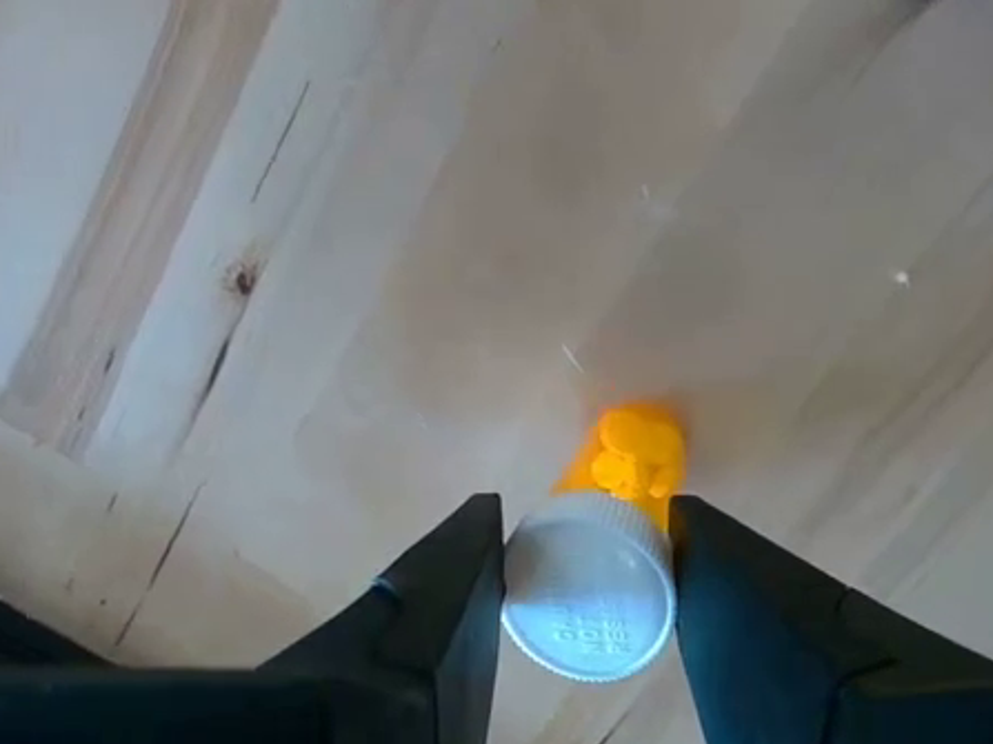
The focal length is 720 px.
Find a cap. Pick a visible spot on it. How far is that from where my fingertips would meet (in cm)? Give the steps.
Where the fingertips would meet: at (598, 531), depth ≈ 11.0 cm
Cap: at (587, 607), depth ≈ 10.0 cm
Forward = object depth - fingertip depth = 10.0 - 11.0 = -1.0 cm
Right of the fingertips ≈ -0.2 cm
Down from the fingertips ≈ 0.9 cm
Total distance = sqrt(forward^2 + right^2 + down^2) = sqrt((-1.0)^2 + (-0.2)^2 + 0.9^2) = 1.4 cm
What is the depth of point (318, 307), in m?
0.160
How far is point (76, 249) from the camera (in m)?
0.163
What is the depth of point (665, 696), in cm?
18.0
